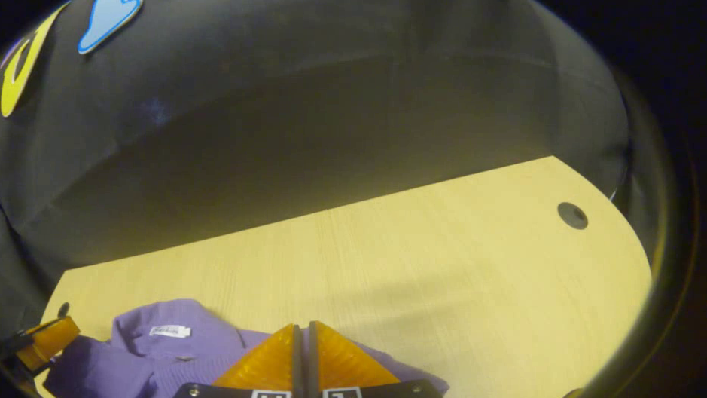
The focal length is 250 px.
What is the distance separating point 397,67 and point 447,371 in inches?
12.12

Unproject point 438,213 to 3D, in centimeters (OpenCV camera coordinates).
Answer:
(10.0, 1.7, 27.1)

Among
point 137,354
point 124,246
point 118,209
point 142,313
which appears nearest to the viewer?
point 137,354

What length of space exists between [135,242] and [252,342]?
0.293 m

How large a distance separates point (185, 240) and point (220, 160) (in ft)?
0.520

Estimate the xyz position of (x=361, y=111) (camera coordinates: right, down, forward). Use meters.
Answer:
(0.012, -0.106, 0.245)

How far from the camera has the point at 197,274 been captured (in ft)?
0.757

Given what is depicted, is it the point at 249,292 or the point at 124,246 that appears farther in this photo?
the point at 124,246

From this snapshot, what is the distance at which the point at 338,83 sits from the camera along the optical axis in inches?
8.66

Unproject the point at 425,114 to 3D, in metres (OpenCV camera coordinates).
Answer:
(0.089, -0.113, 0.264)

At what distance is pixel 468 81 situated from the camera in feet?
0.808

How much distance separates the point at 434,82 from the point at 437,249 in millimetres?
207

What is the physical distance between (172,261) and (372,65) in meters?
0.369

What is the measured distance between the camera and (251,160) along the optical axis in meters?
0.247

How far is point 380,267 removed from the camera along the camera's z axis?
21.7 centimetres

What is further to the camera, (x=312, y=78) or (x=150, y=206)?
(x=150, y=206)

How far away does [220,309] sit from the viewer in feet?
0.614

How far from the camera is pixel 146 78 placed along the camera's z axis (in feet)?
0.496

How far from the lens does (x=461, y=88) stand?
251 mm

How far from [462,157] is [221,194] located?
1.064 ft

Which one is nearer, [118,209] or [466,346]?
[466,346]

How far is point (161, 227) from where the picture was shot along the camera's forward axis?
262 millimetres

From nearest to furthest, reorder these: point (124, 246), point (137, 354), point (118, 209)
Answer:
point (137, 354) → point (118, 209) → point (124, 246)
